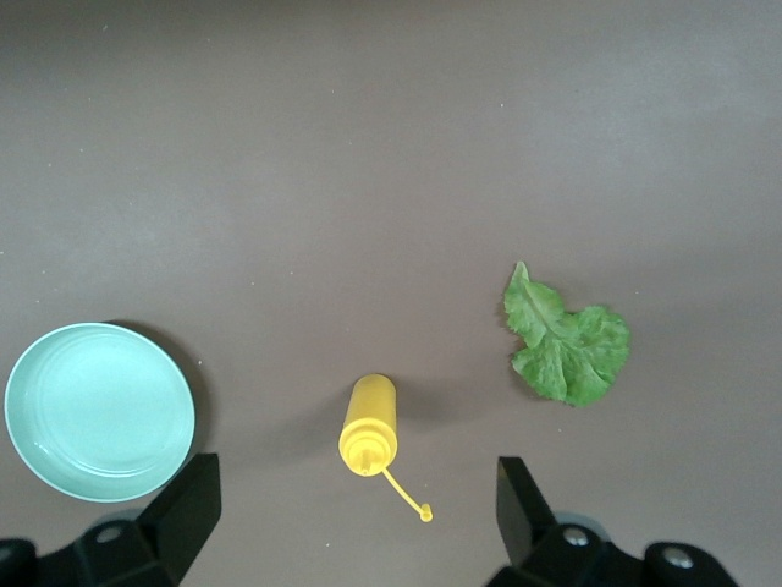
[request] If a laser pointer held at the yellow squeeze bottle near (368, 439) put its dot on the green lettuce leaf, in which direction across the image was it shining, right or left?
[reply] right
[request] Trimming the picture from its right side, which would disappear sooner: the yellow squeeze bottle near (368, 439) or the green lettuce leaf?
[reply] the green lettuce leaf
